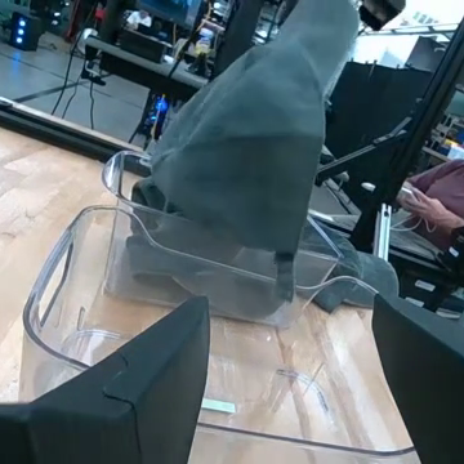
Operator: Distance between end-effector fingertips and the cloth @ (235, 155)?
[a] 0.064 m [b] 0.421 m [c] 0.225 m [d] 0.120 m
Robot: c
